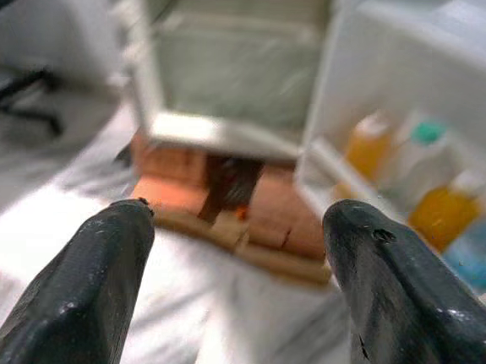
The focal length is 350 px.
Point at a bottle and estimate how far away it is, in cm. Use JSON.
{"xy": [445, 211], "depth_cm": 39.9}
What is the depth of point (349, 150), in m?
0.52
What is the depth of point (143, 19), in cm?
70.1
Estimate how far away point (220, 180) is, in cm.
98.2
